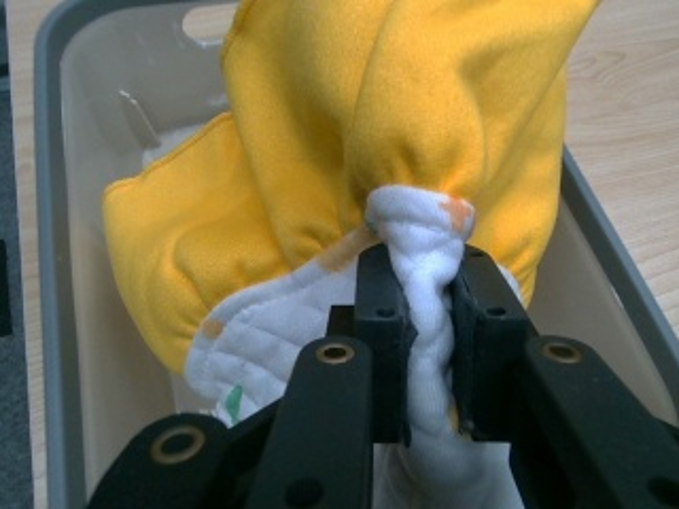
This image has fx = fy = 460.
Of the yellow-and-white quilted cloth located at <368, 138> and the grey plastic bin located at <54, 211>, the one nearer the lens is the yellow-and-white quilted cloth.
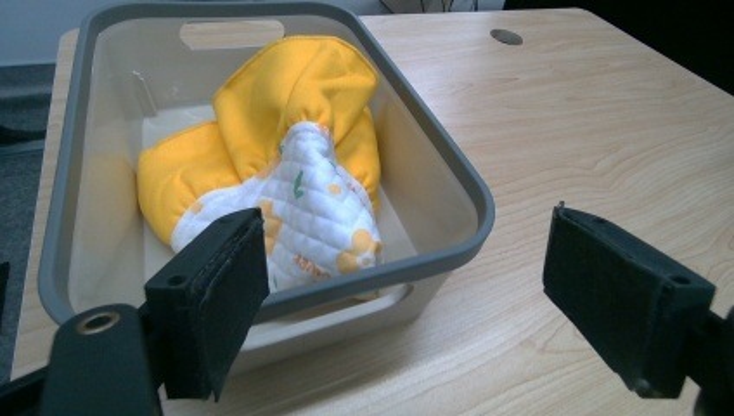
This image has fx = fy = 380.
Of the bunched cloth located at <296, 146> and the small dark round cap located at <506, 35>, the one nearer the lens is the bunched cloth.
